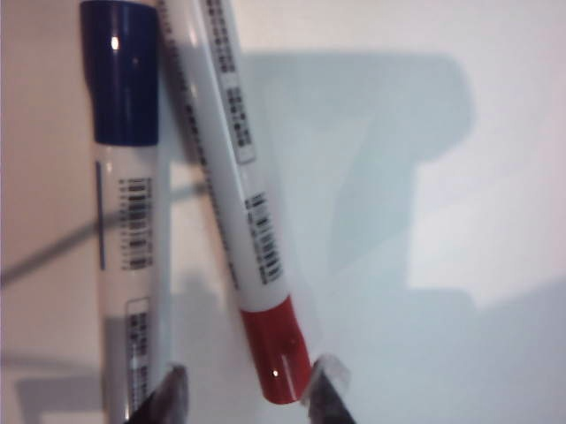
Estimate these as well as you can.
Seen from the wrist camera, the blue-capped marker at [118, 28] is offset from the fingertips by 28 mm to the left.
Projected onto the approach axis, the distance from the fingertips to the blue-capped marker at [118, 28] comes to 32 mm.
